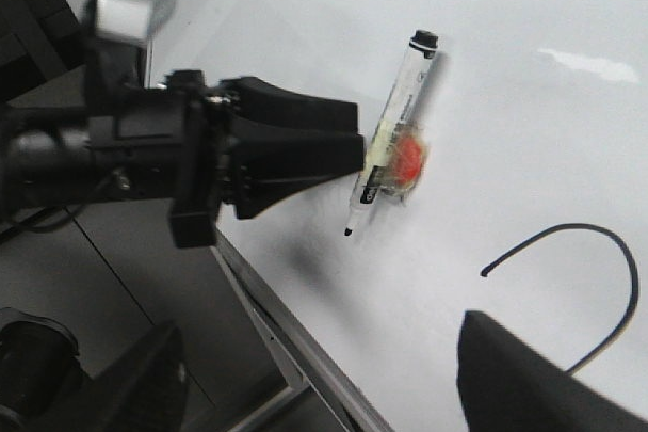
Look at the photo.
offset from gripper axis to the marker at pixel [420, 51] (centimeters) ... 5.4 right, 5.3 up
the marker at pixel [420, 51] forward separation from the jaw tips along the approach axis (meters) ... 0.191
